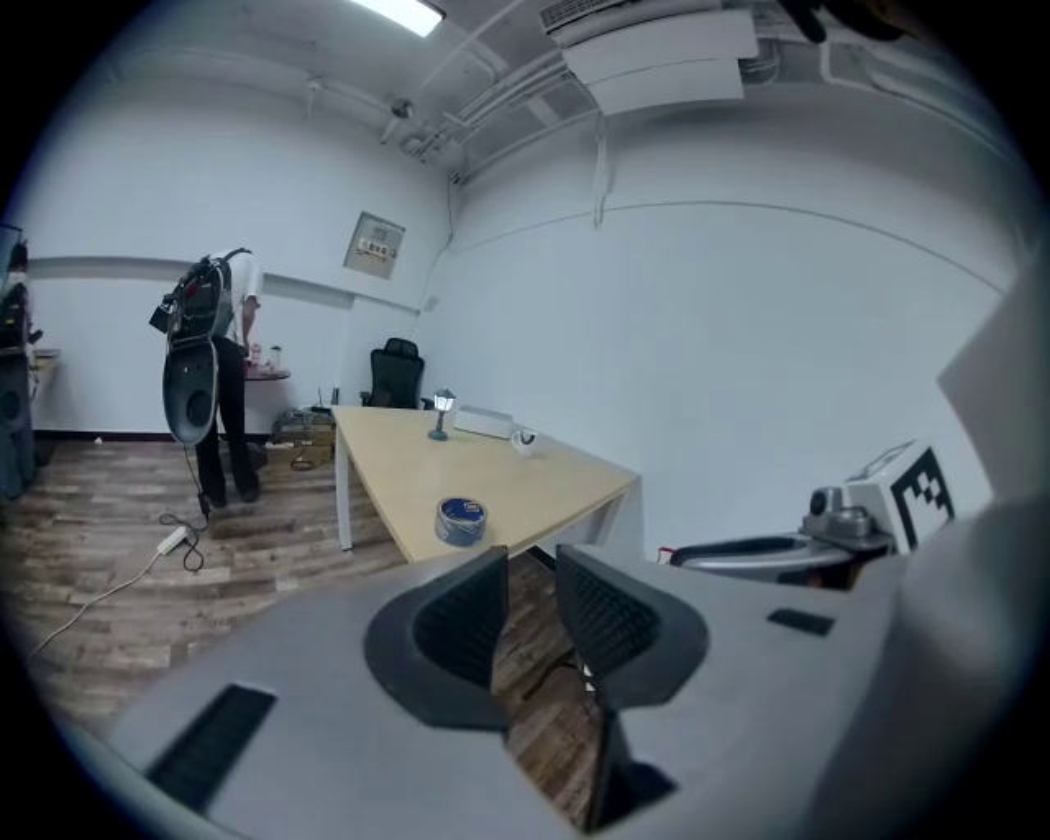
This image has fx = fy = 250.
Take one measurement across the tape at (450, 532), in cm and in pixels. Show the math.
True span ≈ 7.8 cm
Edge pixels: (437, 518), (484, 526)
Span in the image = √((484 - 437)² + (526 - 518)²) = 48 px
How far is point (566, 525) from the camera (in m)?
0.578
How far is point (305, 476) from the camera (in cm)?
144.9
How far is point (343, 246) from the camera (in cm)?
160.9
